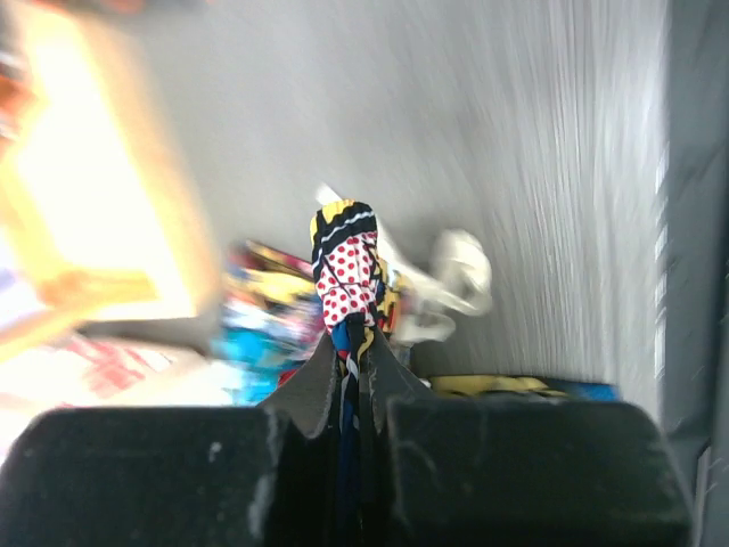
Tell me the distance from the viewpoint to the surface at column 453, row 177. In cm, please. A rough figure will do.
27 centimetres
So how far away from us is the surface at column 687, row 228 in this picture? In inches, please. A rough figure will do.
9 inches
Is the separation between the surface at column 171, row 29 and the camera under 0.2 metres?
no
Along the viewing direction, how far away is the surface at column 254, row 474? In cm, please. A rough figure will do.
3 centimetres
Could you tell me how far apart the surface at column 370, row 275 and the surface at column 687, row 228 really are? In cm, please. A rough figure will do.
21 centimetres
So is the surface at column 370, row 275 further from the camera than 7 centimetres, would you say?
yes
